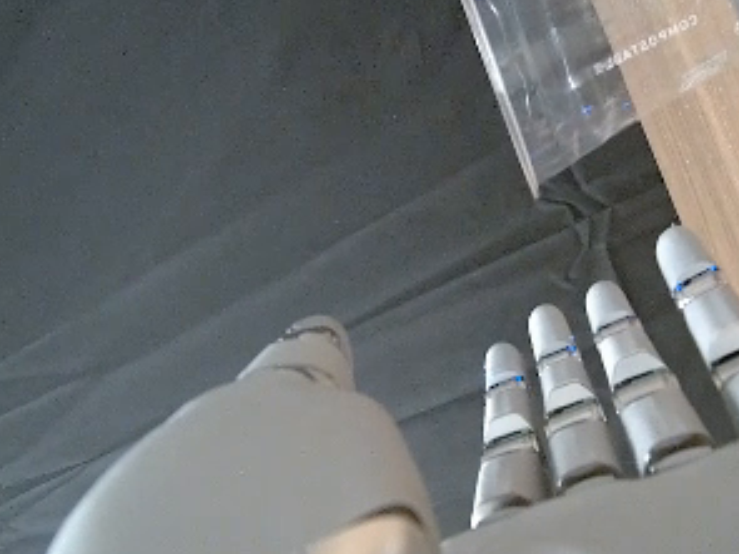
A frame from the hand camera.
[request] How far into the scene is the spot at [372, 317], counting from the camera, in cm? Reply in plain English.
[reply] The spot at [372, 317] lies at roughly 58.8 centimetres from the camera.
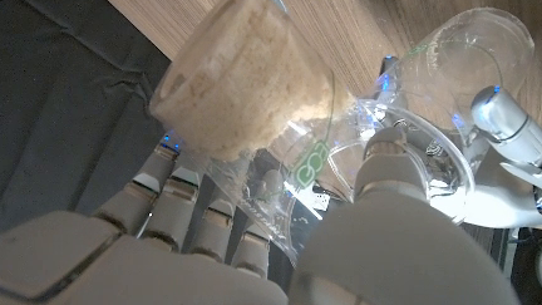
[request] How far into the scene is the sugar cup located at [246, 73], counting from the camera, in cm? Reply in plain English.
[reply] The sugar cup located at [246, 73] lies at roughly 9.7 centimetres from the camera.
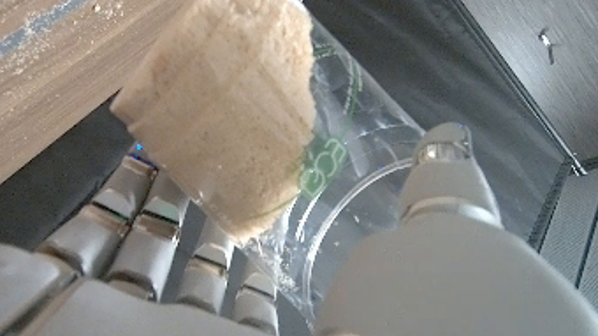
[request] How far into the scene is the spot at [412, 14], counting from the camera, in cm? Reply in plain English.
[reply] The spot at [412, 14] lies at roughly 102.3 centimetres from the camera.
